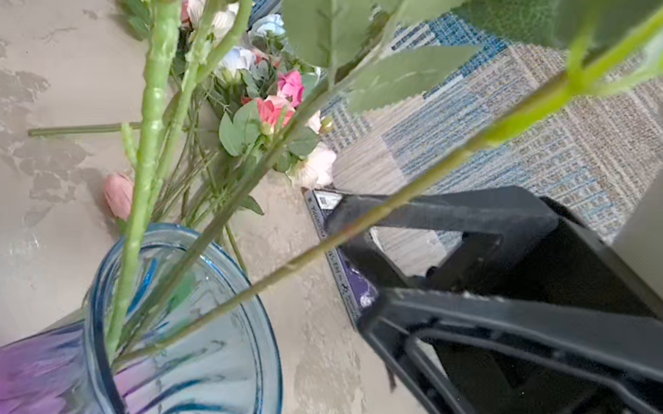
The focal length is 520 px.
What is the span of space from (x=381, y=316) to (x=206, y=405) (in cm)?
12.2

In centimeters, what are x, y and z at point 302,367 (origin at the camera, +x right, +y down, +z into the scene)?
(-4.0, 16.9, 61.8)

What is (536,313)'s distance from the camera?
0.536 feet

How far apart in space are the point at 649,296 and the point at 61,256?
391 mm

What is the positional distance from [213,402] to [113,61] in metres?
0.477

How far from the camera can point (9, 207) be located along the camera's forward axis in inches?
15.25

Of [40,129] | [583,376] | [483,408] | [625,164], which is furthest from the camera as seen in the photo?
[625,164]

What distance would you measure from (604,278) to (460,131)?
65.4 centimetres

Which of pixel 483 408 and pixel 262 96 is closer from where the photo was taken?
pixel 483 408

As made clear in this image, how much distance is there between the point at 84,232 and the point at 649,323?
40.9 cm

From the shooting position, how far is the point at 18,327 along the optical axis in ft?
1.165

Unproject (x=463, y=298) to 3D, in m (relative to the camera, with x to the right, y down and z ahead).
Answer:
(0.032, 0.022, 0.159)

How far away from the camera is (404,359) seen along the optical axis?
6.49 inches

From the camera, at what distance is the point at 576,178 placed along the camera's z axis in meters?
0.769

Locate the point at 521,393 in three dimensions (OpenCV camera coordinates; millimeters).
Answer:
(51, 50, 181)

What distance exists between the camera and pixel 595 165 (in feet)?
2.487

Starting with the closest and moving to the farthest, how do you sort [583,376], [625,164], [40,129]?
[583,376], [40,129], [625,164]

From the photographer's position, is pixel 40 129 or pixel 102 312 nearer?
pixel 102 312

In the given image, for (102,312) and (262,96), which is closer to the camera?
(102,312)

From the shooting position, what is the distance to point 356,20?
0.169 metres

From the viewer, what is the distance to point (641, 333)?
0.170m

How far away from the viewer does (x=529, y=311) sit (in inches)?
6.43

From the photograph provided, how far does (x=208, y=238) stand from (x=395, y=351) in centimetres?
9.4
